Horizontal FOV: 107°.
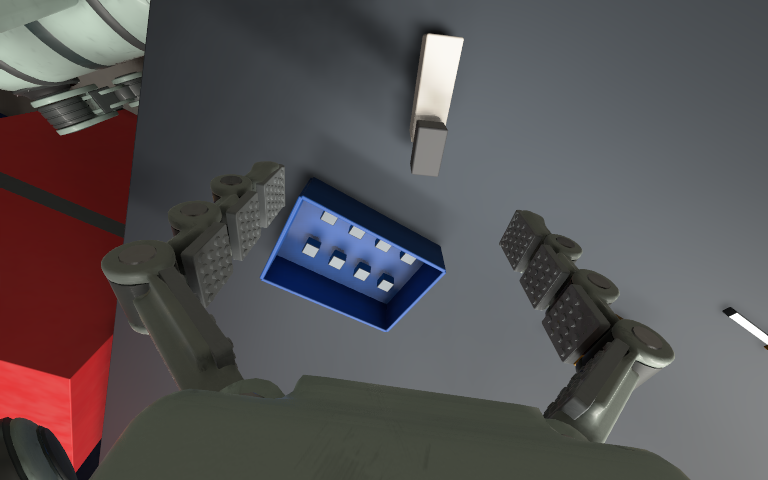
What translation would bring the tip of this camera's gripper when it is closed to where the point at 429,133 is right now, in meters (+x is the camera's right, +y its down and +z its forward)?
(0.037, -0.088, 0.137)

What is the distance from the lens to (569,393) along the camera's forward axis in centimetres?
6.8

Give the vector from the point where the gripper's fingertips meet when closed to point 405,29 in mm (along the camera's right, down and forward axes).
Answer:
(15, -206, 156)

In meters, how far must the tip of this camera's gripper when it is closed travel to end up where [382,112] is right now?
0.246

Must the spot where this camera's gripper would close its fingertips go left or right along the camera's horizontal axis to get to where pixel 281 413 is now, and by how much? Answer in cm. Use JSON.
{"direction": "left", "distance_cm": 2.2}

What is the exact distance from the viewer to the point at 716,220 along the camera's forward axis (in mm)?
420

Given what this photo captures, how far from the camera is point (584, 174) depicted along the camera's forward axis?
38.8 cm

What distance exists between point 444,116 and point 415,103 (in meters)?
0.035

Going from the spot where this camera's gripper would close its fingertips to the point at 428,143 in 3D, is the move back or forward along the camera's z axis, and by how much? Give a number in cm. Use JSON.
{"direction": "forward", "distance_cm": 14.2}

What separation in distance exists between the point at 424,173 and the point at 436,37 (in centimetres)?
12.4

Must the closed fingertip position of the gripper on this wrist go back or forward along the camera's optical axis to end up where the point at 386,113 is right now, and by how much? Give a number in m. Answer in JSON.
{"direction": "forward", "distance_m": 0.204}

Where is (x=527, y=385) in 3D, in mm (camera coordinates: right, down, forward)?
(342, 347, 686)

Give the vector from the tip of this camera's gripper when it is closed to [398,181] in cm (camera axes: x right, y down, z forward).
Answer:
(1.2, -6.5, 25.4)

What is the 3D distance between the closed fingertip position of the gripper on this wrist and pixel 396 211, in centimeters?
28.2

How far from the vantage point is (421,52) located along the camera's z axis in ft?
0.988

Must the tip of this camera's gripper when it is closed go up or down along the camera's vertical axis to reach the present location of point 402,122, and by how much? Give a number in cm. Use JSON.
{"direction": "up", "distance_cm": 12.9}

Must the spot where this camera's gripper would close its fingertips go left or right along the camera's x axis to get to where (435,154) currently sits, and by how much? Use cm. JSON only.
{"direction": "right", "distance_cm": 4.5}

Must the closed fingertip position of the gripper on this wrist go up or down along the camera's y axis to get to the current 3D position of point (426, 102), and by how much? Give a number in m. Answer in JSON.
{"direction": "up", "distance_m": 0.125}

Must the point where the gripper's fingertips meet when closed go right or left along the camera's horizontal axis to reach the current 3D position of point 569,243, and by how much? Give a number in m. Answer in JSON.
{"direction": "right", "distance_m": 0.072}

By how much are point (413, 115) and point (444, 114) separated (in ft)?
0.119
